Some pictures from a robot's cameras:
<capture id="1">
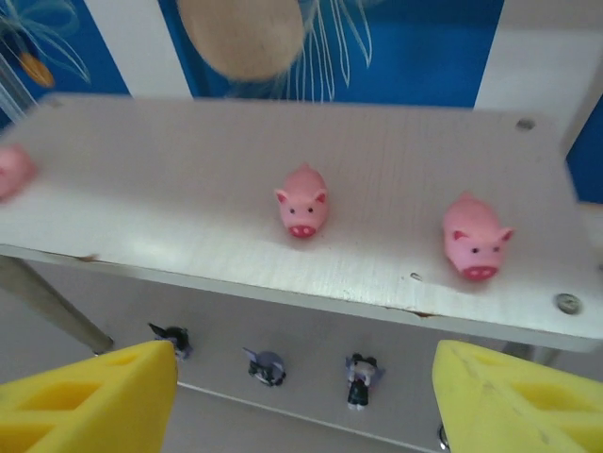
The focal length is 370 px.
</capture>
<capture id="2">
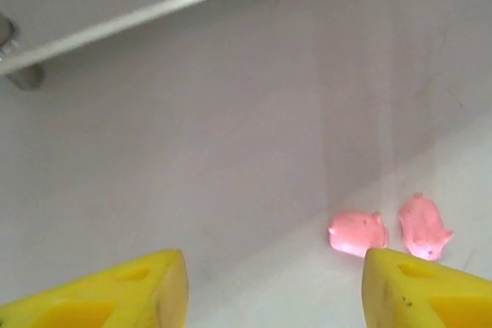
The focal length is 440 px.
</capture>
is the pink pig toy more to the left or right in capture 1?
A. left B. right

A. left

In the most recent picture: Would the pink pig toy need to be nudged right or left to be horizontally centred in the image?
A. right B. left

B. left

